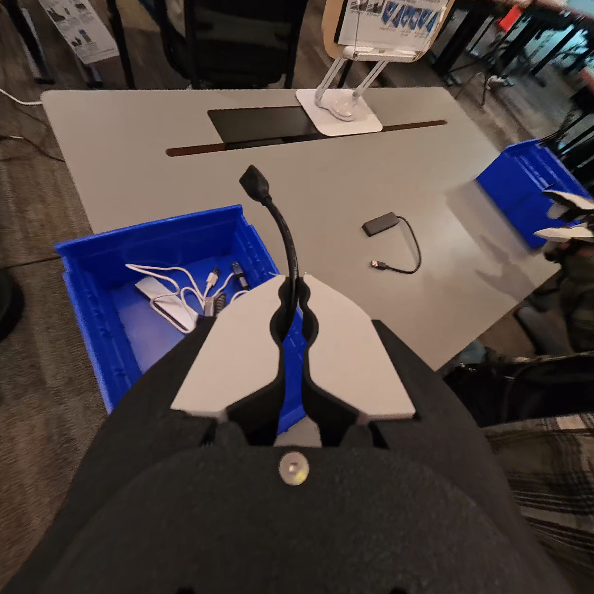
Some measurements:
<question>Pick the nearer of point column 63, row 228 and point column 142, row 51.</question>
<answer>point column 63, row 228</answer>
<question>What is the distance between the camera and point column 320, row 7?</question>
<answer>2520 mm</answer>
<question>How far is point column 563, row 370 from where the picture was taken?</question>
<answer>440 mm</answer>
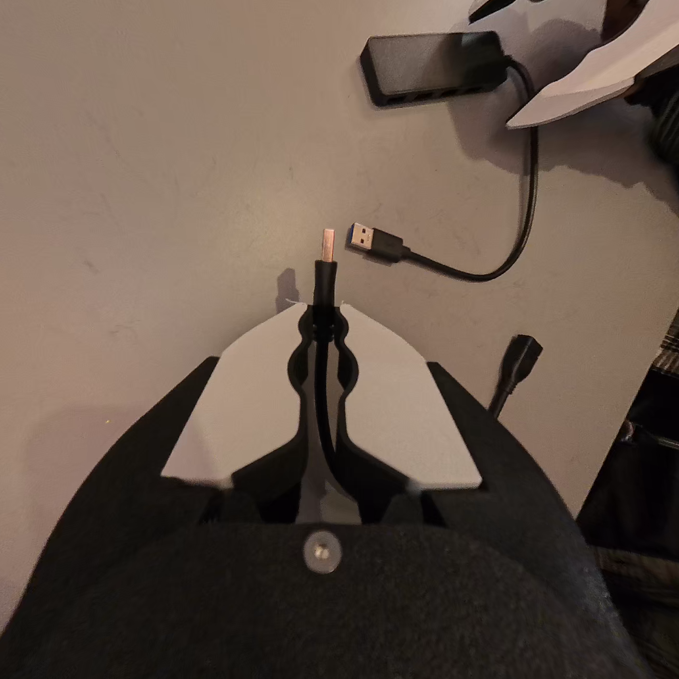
<question>Pick the nearer of point column 442, row 237 and point column 295, row 72.</question>
<answer>point column 295, row 72</answer>
<question>What is the distance between the camera and point column 110, row 174?</question>
<answer>133 mm</answer>
<question>How far is point column 465, row 652 from where the picture was taken?</question>
<answer>42 mm</answer>
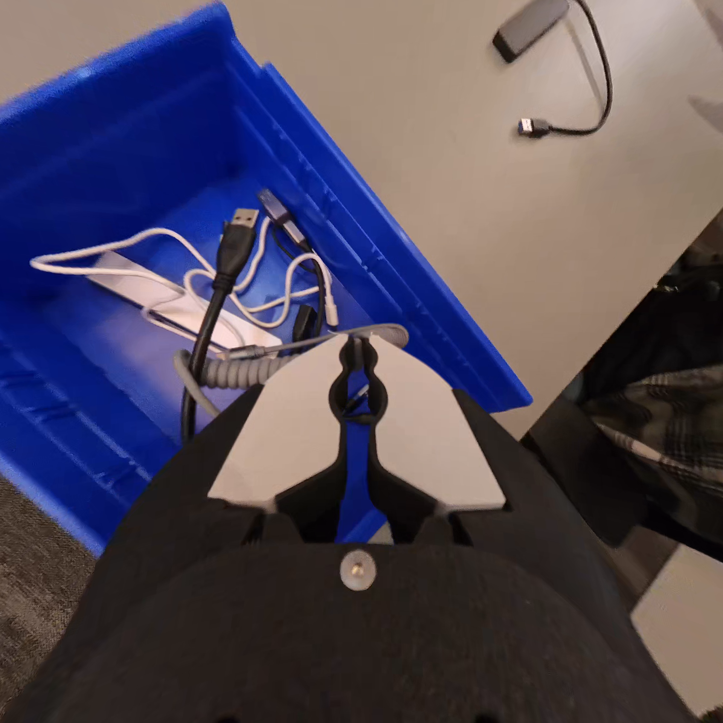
<question>Pick the nearer of point column 367, row 3 and point column 83, row 8.</question>
<answer>point column 83, row 8</answer>
<question>What is the distance between the camera and point column 489, row 289?</question>
<answer>305 mm</answer>
<question>How far is point column 340, row 278 from where the picture was taken?</question>
<answer>258 mm</answer>
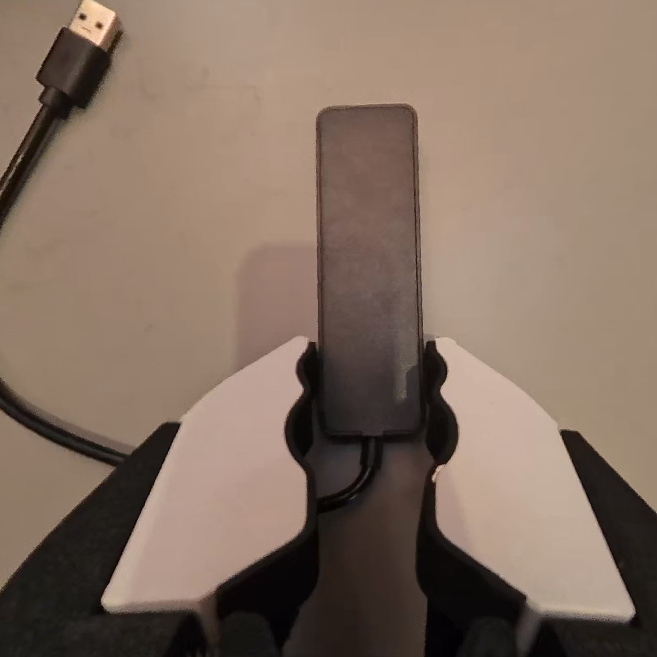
<question>Pick the nearer of point column 331, row 588 and point column 93, row 92.</question>
<answer>point column 331, row 588</answer>
<question>What is the distance between the camera and point column 454, row 21?</question>
<answer>162 mm</answer>
<question>How far is point column 82, row 355 from where the picture was taken?</question>
<answer>161 mm</answer>
